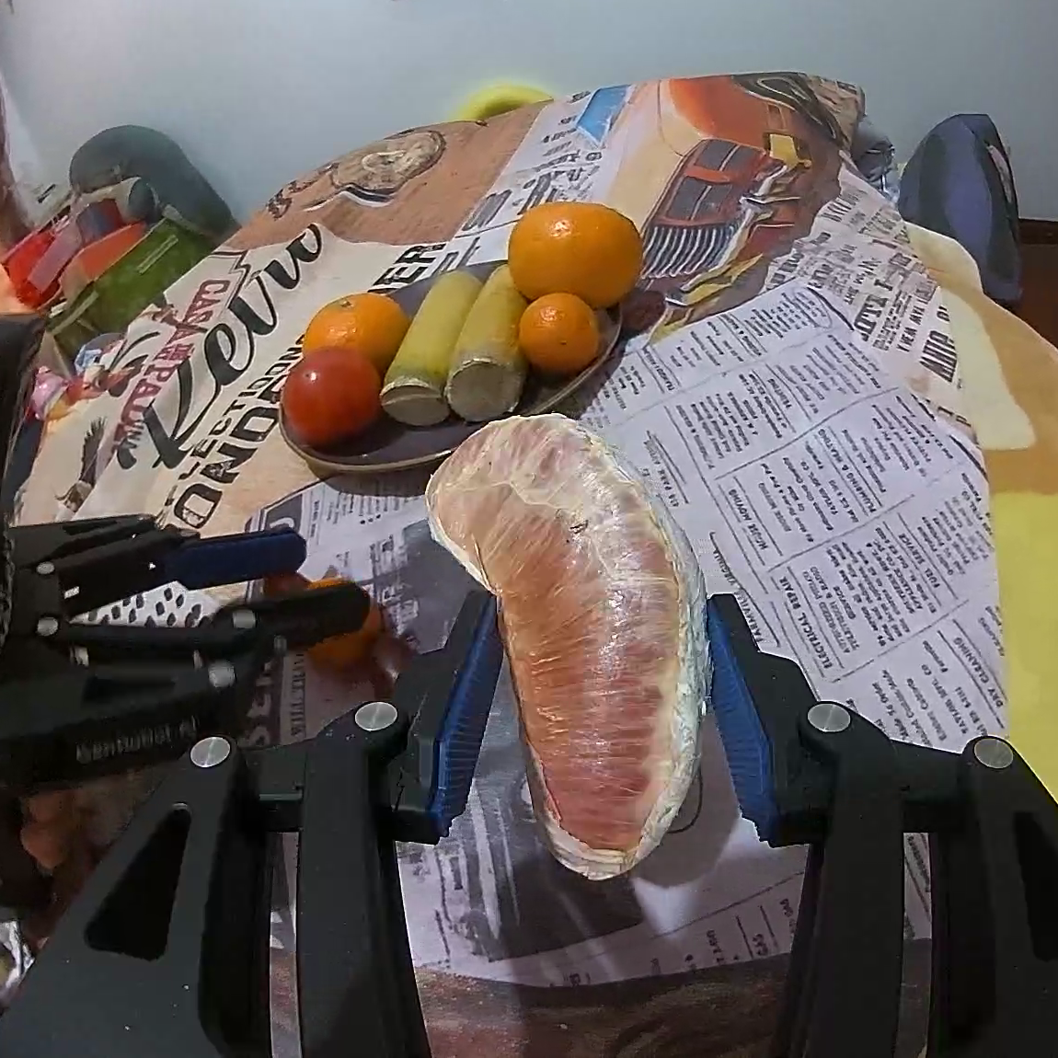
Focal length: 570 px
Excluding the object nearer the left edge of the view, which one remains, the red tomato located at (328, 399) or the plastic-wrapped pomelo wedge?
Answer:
The plastic-wrapped pomelo wedge
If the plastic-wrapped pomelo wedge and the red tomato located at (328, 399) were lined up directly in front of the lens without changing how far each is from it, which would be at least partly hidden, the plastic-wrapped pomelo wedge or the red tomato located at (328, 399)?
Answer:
The red tomato
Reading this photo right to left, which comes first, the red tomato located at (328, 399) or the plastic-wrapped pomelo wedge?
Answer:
The plastic-wrapped pomelo wedge
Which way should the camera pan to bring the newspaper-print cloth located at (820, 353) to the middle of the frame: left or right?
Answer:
Right
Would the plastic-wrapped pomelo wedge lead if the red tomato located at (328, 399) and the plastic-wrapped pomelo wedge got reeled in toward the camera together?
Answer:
Yes
